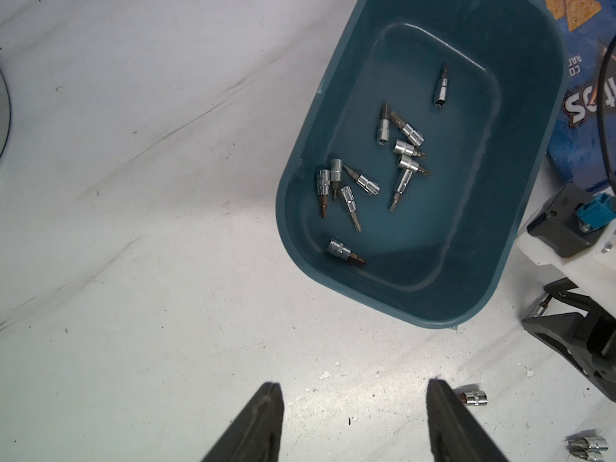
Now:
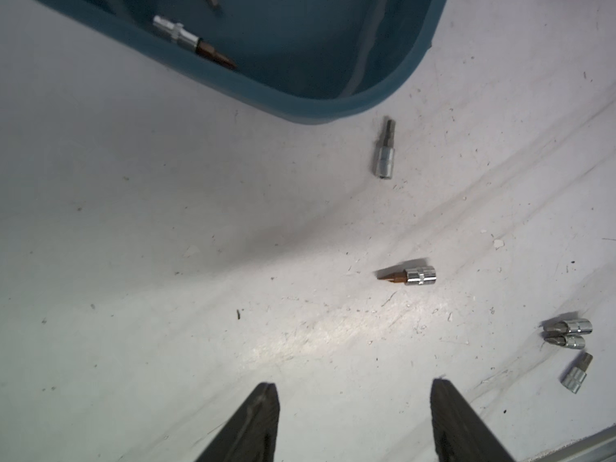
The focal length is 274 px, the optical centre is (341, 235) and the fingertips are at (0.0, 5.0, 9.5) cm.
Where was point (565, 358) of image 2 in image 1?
out of view
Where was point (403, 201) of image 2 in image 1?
[462, 342]
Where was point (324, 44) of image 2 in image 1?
[415, 250]
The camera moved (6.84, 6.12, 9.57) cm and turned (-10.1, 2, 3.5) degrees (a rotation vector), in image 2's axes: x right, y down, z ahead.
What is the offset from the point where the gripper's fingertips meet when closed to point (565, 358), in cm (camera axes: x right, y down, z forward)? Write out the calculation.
In image 1: out of view, so can't triangulate
Depth by eye ≈ 22.8 cm
Right of the camera ≈ 18.6 cm
Down from the camera ≈ 9.7 cm
Offset = (right, down, depth) − fingertips = (18.6, 9.7, 22.8) − (0.0, 5.0, 9.5) = (18.6, 4.7, 13.3) cm
Would the fingertips close on that exact spot? no
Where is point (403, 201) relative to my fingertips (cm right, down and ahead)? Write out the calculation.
In image 1: (462, 342)
Lens distortion: small, but non-square pixels can throw off triangulation
Depth by eye ≈ 17.7 cm
Right of the camera = (x − centre x) × depth / focal length = (403 − 341) × 17.7 / 274 = 4.0 cm
Down from the camera = (y − centre y) × depth / focal length = (201 − 235) × 17.7 / 274 = -2.2 cm
Offset = (right, down, depth) − fingertips = (4.0, -2.2, 17.7) − (0.0, 5.0, 9.5) = (4.0, -7.2, 8.2) cm
Would the fingertips close on that exact spot? no
